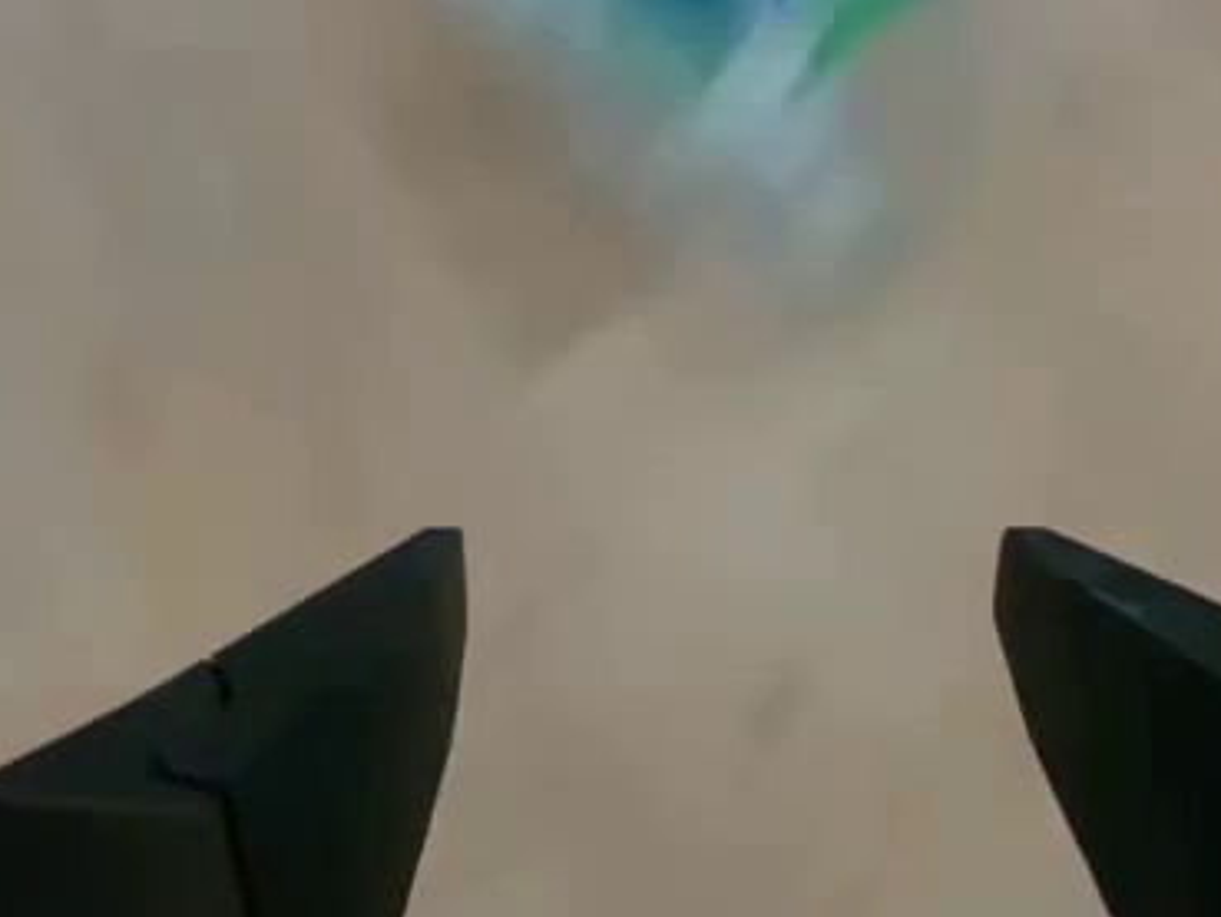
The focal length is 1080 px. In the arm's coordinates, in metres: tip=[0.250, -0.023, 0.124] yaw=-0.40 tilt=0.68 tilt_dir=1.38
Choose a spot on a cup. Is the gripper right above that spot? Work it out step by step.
Cup: pixel (719, 14)
Where the gripper would land: (778, 648)
Offset right in the image ≈ -0.009 m
Offset up in the image ≈ 0.157 m
Image right, in the arm's axes = (cos(yaw), sin(yaw)) = (cos(-0.40), sin(-0.40)) = (0.921, -0.389)
Image up, in the arm's axes = (-sin(yaw), cos(yaw)) = (0.389, 0.921)
Move = offset right × image right + offset up × image up = -0.009 × (0.921, -0.389) + 0.157 × (0.389, 0.921) = (0.053, 0.148) m
Target = tip + move = (0.250, -0.023) + (0.053, 0.148) = (0.303, 0.125) m
Length of the move = √(0.053² + 0.148²) = 0.157 m
Lined up (within 0.02 m)? 0.157 ≥ 0.02, so no
